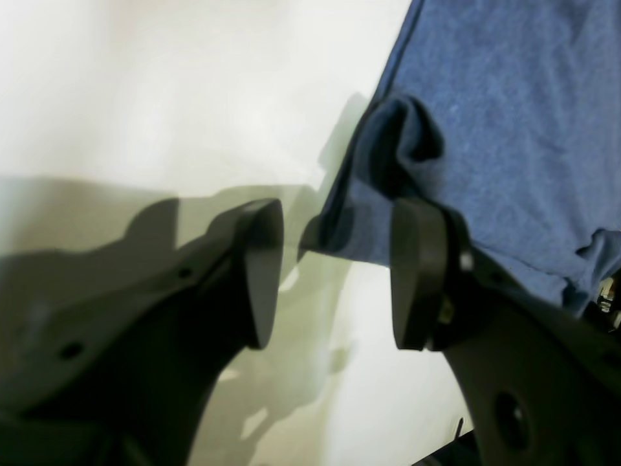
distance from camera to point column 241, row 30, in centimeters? 10.9 centimeters
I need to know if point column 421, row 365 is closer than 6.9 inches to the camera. no
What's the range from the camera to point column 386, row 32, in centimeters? 13.6 centimeters
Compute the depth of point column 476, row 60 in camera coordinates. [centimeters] 17.0 centimeters
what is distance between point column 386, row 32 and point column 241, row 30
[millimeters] 60 millimeters
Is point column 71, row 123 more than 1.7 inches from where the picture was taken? yes
